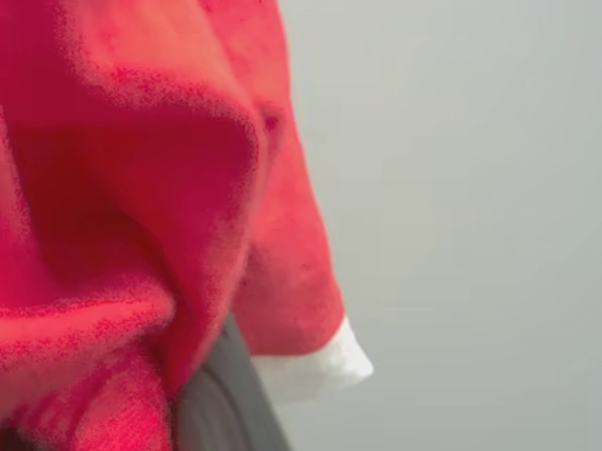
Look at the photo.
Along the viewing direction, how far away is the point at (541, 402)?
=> About 63.7 cm
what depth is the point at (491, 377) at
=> About 63.4 cm
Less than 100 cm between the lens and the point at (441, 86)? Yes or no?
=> Yes
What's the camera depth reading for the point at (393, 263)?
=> About 61.2 cm
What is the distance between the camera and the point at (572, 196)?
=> About 58.5 cm
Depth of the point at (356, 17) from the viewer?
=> About 54.8 cm
